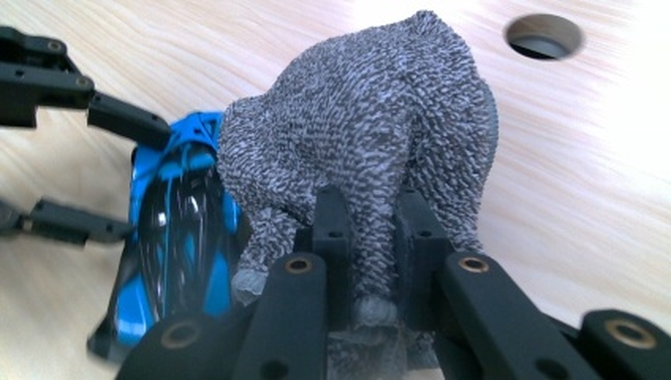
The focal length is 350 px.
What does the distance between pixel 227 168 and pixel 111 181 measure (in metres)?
0.156

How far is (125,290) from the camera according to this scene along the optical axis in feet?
0.504

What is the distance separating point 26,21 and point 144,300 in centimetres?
36.8

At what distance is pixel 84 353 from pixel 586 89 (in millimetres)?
315

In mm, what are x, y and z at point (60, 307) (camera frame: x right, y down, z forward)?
(-149, 64, 185)

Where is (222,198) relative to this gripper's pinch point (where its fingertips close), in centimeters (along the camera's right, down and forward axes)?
(-6.6, -0.2, 6.1)

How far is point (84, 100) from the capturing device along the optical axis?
174 mm

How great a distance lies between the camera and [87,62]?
0.295m

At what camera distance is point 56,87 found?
0.163m

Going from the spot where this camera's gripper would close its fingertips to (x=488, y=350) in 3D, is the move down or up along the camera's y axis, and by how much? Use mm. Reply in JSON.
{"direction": "down", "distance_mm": 17}

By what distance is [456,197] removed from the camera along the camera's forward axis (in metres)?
0.094

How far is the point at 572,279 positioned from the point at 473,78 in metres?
0.120

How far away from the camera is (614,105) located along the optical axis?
19.9 centimetres

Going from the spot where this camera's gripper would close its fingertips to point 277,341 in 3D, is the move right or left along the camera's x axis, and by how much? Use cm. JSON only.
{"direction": "left", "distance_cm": 1.7}

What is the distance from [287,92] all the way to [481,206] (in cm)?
12.3

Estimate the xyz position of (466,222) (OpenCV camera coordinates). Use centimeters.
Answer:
(3.6, 0.9, 9.4)

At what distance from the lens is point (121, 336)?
0.141 metres

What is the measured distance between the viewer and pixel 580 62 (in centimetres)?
21.9

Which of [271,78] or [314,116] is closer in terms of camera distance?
[314,116]

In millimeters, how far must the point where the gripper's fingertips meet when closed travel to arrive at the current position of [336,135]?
31

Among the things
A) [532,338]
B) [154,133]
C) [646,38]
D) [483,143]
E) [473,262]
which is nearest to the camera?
[532,338]

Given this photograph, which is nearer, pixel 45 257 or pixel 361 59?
pixel 361 59

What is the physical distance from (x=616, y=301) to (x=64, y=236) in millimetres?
245

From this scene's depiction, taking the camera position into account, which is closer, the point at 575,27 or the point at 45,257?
the point at 45,257

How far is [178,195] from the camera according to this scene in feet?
0.570

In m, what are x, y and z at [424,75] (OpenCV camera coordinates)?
(0.024, -0.030, 0.090)

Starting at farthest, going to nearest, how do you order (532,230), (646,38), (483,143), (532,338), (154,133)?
(646,38)
(154,133)
(532,230)
(483,143)
(532,338)
